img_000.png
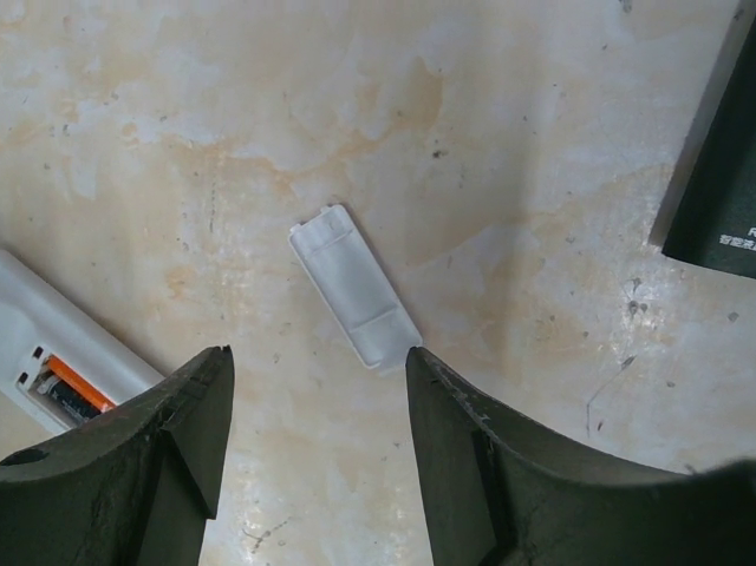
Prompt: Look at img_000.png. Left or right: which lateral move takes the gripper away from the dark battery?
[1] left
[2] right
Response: 2

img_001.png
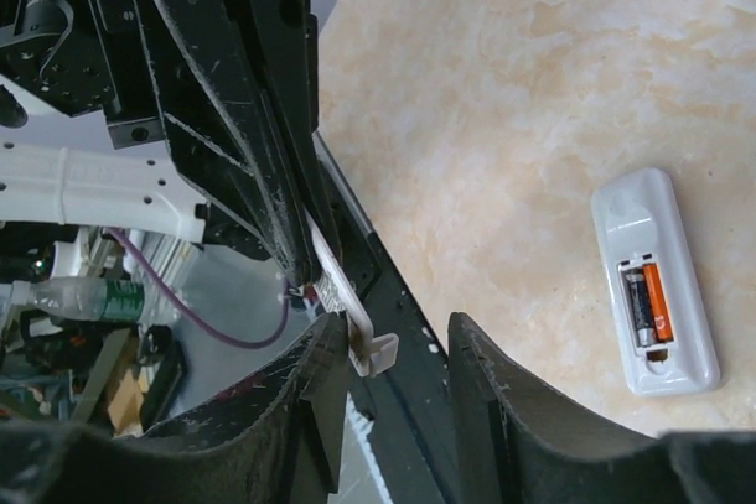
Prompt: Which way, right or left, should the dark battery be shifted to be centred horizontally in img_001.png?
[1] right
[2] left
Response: 2

